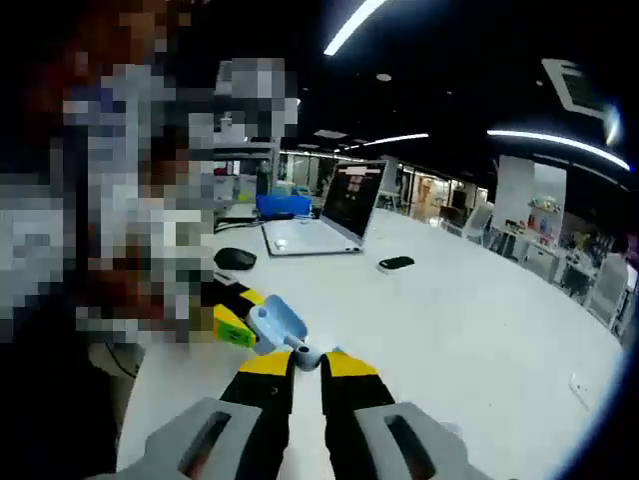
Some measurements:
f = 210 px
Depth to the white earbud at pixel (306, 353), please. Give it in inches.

around 4.3 inches

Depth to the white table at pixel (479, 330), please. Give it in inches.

around 10.1 inches

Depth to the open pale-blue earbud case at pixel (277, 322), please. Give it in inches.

around 7.0 inches

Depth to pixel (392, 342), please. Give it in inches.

around 9.9 inches

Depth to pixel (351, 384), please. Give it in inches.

around 2.9 inches

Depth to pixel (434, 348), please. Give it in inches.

around 9.2 inches

